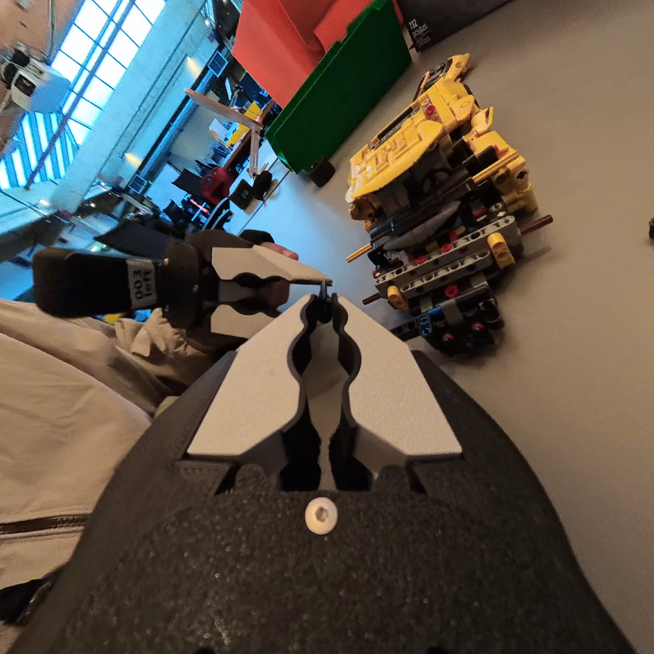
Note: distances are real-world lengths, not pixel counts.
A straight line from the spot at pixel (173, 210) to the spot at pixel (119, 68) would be 133.7 inches long.
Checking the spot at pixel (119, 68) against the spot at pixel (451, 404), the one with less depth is the spot at pixel (451, 404).
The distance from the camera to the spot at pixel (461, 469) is 2.4 inches.
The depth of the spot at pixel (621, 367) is 4.4 inches.
